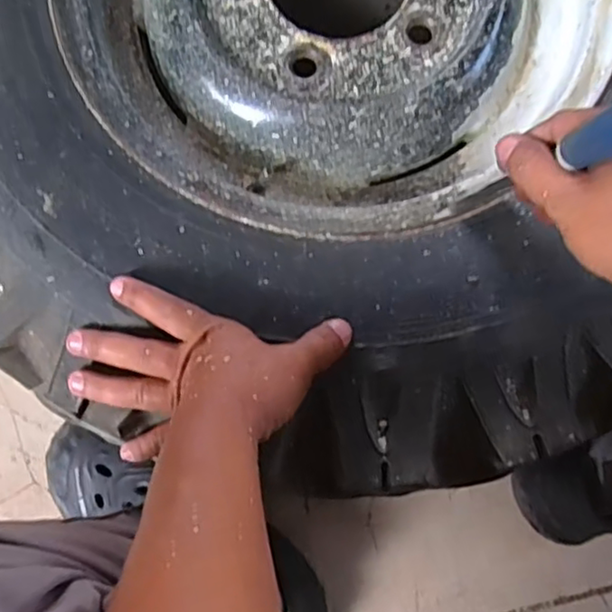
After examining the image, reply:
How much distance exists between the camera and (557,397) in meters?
0.435

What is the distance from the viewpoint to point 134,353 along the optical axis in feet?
1.315

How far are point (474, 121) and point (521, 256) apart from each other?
14.4 centimetres

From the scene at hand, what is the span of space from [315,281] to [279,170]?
0.129 m

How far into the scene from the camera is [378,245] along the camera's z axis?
45.6 centimetres

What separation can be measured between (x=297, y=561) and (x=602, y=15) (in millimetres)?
509

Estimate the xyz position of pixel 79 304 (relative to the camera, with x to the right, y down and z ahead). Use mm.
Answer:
(-148, -1, 419)

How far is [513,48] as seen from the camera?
52.8 centimetres

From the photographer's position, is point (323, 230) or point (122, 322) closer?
point (122, 322)

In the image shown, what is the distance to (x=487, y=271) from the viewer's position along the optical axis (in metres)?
0.438

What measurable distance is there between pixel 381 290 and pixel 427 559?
0.302 meters

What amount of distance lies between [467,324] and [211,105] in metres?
0.256

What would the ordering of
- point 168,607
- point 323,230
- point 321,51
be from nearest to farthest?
point 168,607, point 323,230, point 321,51

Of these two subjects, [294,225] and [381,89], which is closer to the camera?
[294,225]

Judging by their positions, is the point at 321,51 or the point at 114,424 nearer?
the point at 114,424

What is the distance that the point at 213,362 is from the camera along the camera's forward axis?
1.166 feet

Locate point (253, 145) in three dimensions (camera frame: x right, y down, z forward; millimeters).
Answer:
(-41, -126, 508)

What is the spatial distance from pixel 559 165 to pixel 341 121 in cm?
19.4

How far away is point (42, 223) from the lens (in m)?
0.420

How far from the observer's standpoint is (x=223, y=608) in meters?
0.221

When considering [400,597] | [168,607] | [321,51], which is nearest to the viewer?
[168,607]

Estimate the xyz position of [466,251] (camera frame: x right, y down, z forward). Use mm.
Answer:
(108, -37, 447)

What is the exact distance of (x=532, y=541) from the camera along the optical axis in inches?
24.03
